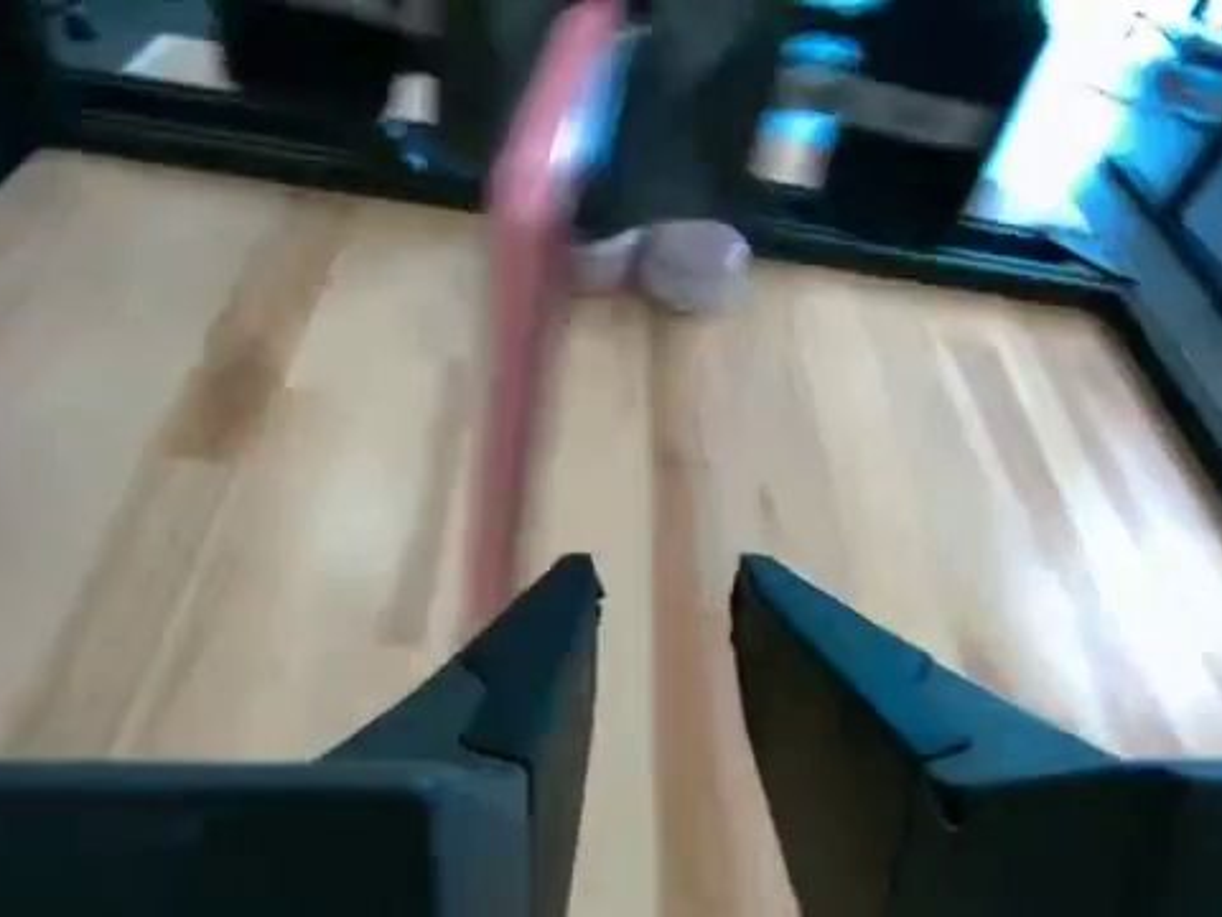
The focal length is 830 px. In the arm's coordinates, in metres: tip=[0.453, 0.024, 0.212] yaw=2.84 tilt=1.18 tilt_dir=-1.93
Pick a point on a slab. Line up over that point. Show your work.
Slab: at (535, 230)
Going straight down, the gripper lands: below the image
Offset right in the image ≈ -0.025 m
Offset up in the image ≈ 0.044 m
Image right, in the arm's axes = (cos(yaw), sin(yaw)) = (cos(2.84), sin(2.84)) = (-0.955, 0.297)
Image up, in the arm's axes = (-sin(yaw), cos(yaw)) = (-0.297, -0.955)
Move = offset right * image right + offset up * image up = -0.025 * (-0.955, 0.297) + 0.044 * (-0.297, -0.955) = (0.011, -0.049) m
Target = tip + move = (0.453, 0.024) + (0.011, -0.049) = (0.464, -0.025) m
Length of the move = sqrt(0.011^2 + (-0.049)^2) = 0.050 m
Lined up to begin with (within 0.02 m)? 0.050 >= 0.02, so no
